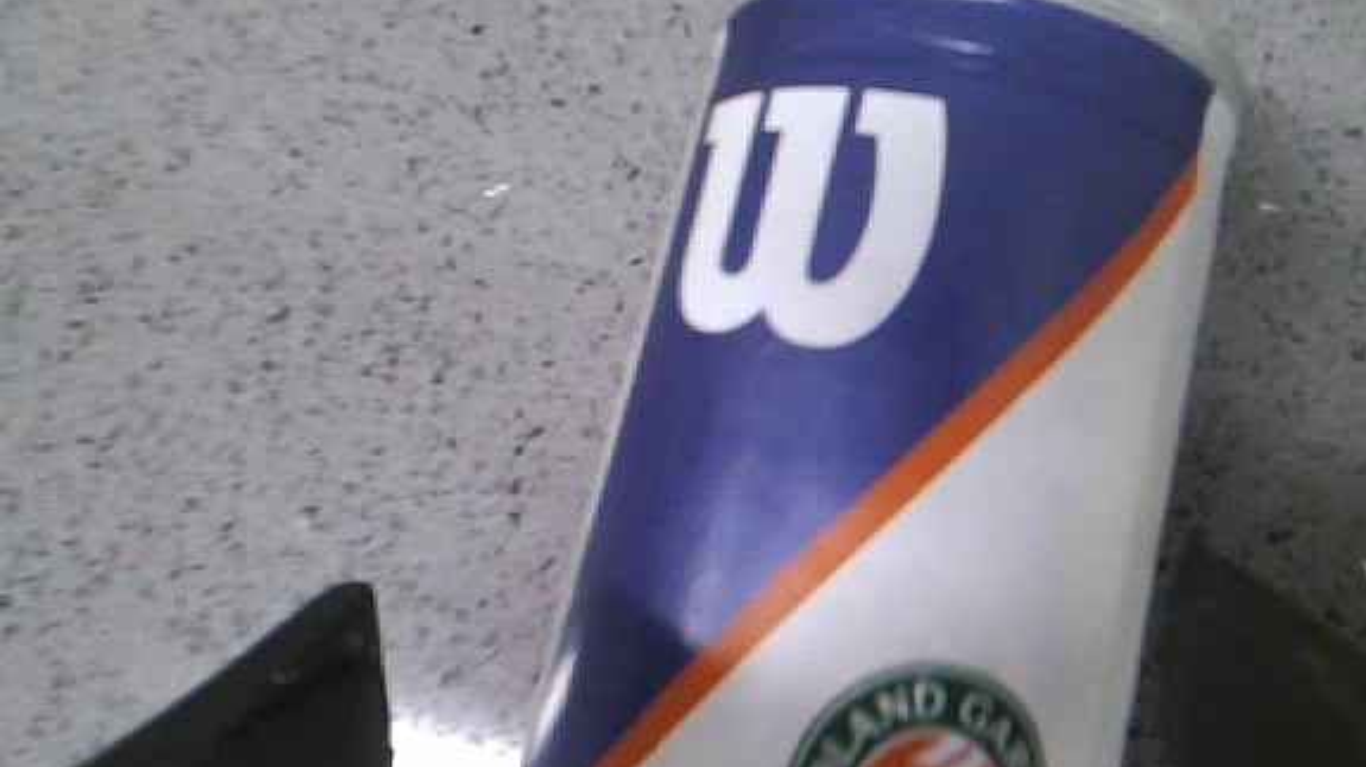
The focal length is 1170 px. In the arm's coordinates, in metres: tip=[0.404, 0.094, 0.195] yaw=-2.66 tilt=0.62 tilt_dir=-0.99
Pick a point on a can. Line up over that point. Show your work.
Can: at (842, 670)
Where the gripper would land: (786, 654)
Offset right in the image: about 0.006 m
Offset up in the image: about -0.002 m
Image right, in the arm's axes = (cos(yaw), sin(yaw)) = (cos(-2.66), sin(-2.66)) = (-0.886, -0.463)
Image up, in the arm's axes = (-sin(yaw), cos(yaw)) = (0.463, -0.886)
Move = offset right * image right + offset up * image up = 0.006 * (-0.886, -0.463) + (-0.002) * (0.463, -0.886) = (-0.006, -0.001) m
Target = tip + move = (0.404, 0.094) + (-0.006, -0.001) = (0.398, 0.093) m
Distance to move = sqrt((-0.006)^2 + (-0.001)^2) = 0.006 m
Lined up already (within 0.02 m)? 0.006 < 0.02, so yes
